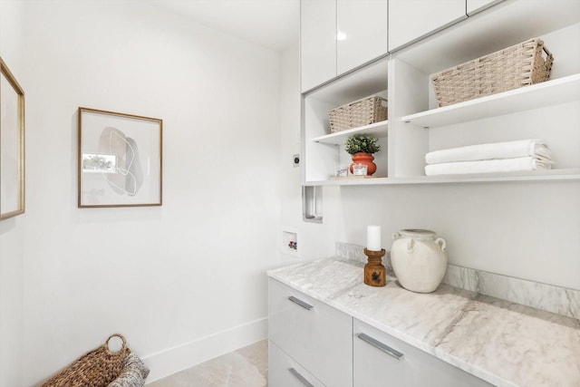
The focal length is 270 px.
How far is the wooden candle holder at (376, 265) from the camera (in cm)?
136.2
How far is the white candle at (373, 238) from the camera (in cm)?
139.2
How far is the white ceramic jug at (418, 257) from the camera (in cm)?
123.1
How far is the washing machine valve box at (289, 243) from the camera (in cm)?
245.5
